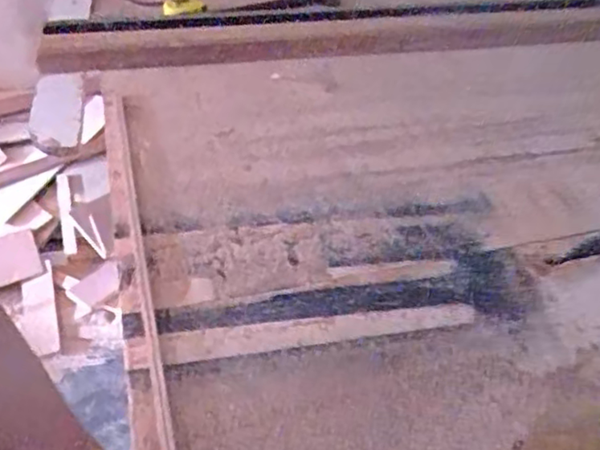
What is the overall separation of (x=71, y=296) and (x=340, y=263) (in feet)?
3.610

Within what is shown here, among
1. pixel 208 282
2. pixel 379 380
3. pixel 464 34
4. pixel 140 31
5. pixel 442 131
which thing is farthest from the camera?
pixel 464 34

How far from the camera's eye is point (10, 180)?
1.836 metres

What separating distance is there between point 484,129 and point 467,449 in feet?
1.581

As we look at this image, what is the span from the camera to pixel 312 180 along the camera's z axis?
31.51 inches

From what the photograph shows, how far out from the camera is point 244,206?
757mm

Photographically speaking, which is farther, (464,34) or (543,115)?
(464,34)

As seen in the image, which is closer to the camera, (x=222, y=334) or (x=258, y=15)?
(x=222, y=334)

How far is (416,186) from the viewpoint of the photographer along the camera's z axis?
78.1 centimetres

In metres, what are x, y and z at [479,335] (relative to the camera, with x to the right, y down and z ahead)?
(0.182, 0.112, 0.632)

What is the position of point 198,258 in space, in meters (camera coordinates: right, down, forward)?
(-0.113, 0.037, 0.695)

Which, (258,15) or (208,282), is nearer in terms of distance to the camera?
(208,282)

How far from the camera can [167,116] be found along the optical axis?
90.1cm

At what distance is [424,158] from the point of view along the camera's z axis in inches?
31.93

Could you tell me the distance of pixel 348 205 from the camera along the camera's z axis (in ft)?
2.511

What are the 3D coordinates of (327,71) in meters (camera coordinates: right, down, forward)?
(0.043, -0.239, 0.977)

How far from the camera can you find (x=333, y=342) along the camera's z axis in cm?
62.8

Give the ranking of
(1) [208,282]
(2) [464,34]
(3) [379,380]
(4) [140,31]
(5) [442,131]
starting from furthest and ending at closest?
1. (2) [464,34]
2. (4) [140,31]
3. (5) [442,131]
4. (1) [208,282]
5. (3) [379,380]

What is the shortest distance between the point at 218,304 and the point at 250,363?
0.271 ft

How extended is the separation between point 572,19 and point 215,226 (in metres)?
0.790

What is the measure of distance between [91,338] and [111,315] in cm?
7.3

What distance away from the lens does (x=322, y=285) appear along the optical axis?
0.680m

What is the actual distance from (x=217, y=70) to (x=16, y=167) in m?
1.129
